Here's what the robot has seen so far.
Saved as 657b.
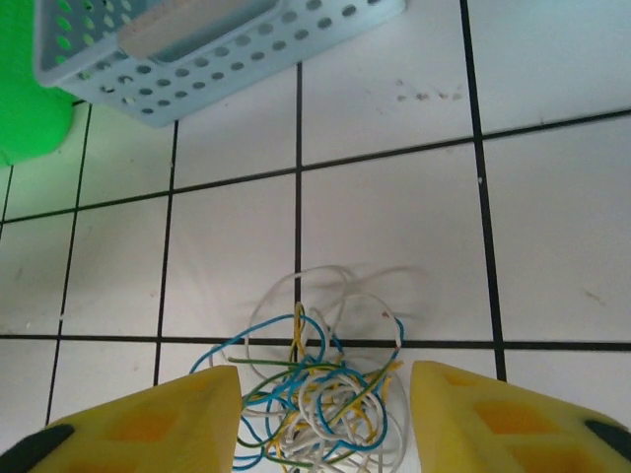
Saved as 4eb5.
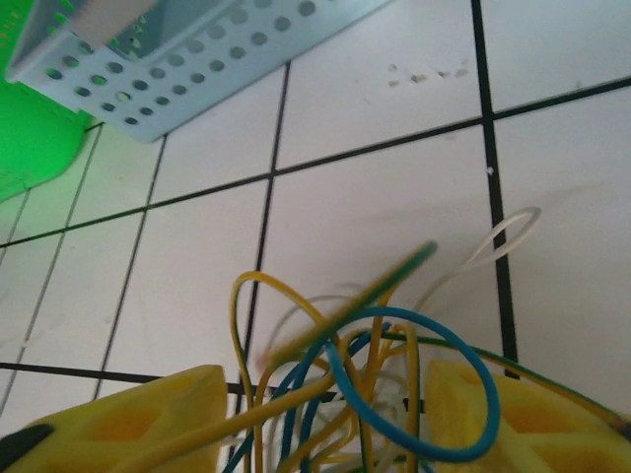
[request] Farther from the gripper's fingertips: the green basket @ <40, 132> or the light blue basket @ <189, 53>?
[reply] the green basket
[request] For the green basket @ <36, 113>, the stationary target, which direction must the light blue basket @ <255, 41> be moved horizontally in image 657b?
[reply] left
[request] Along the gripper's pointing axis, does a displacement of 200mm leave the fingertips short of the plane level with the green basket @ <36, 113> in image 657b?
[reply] yes
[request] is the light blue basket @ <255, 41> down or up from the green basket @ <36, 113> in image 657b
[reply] up
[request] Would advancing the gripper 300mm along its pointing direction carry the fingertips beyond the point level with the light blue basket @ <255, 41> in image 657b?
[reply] yes
